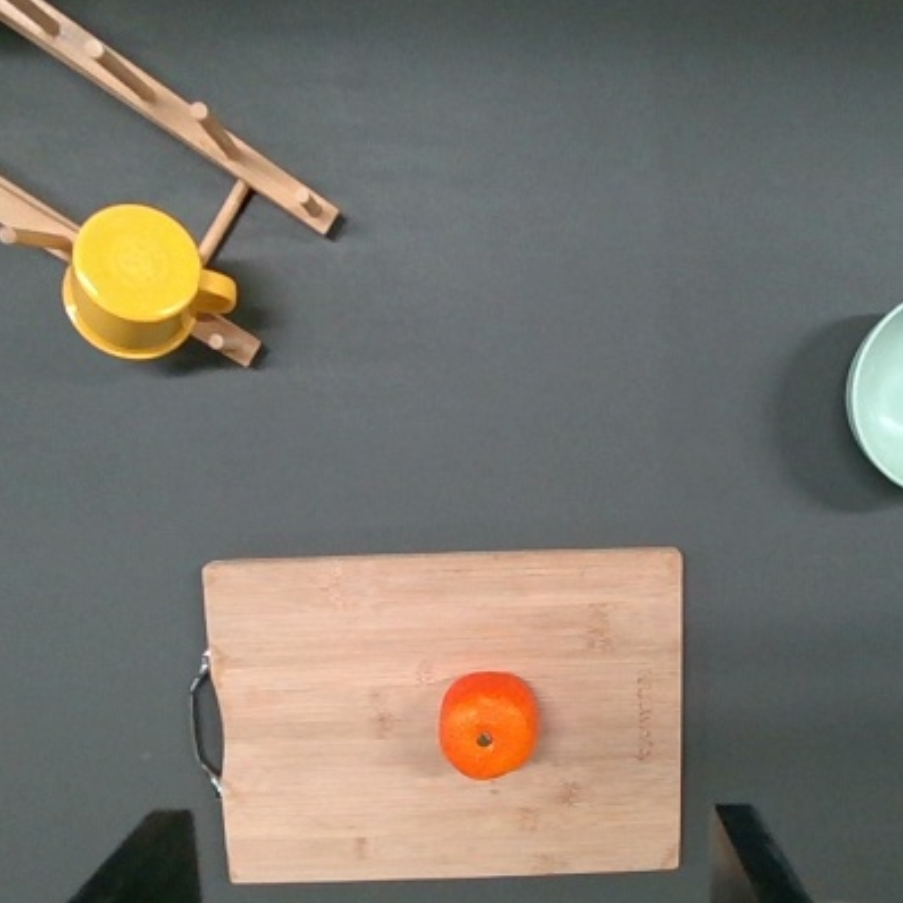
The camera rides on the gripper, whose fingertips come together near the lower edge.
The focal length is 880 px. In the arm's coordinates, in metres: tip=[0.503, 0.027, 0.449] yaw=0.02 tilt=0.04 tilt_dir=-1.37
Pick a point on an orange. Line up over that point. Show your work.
Orange: at (488, 709)
Where the gripper would land: (493, 535)
Offset right in the image ≈ -0.004 m
Offset up in the image ≈ -0.104 m
Image right, in the arm's axes = (cos(yaw), sin(yaw)) = (cos(0.02), sin(0.02)) = (1.000, 0.020)
Image up, in the arm's axes = (-sin(yaw), cos(yaw)) = (-0.020, 1.000)
Move = offset right × image right + offset up × image up = -0.004 × (1.000, 0.020) + (-0.104) × (-0.020, 1.000) = (-0.002, -0.104) m
New position = tip + move = (0.503, 0.027) + (-0.002, -0.104) = (0.501, -0.077) m
Distance to move = √((-0.002)² + (-0.104)²) = 0.104 m
Lined up before moving (within 0.02 m)? 0.104 ≥ 0.02, so no
